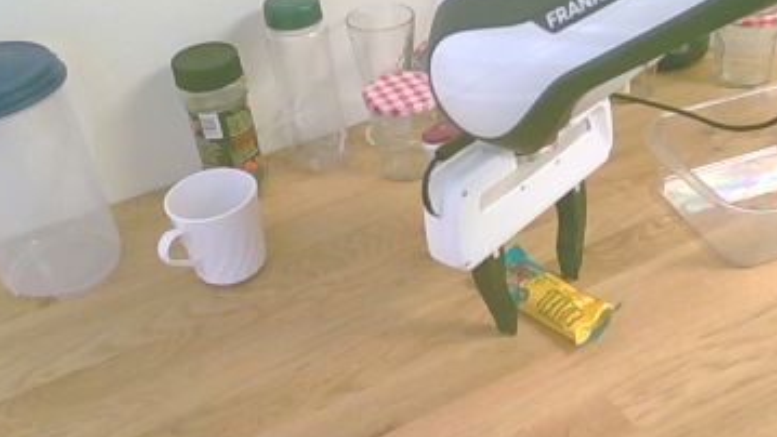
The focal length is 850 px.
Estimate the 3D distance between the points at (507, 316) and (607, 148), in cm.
16.6
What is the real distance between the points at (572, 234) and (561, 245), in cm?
2.1
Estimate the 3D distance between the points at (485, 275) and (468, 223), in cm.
7.8
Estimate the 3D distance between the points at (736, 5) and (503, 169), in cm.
27.8
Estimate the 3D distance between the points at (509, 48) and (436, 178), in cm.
16.9
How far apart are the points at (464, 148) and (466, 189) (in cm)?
3.0
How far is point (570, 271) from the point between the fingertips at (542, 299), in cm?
4.0
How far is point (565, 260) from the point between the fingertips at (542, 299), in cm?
4.3
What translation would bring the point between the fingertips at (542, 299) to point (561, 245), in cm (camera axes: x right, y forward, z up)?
1.8, 0.9, 4.7
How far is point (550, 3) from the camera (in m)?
0.422
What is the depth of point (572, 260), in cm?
75.2
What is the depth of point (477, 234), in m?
0.624
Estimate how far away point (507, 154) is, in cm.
62.6
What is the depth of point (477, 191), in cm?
61.2
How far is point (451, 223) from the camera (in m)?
0.606
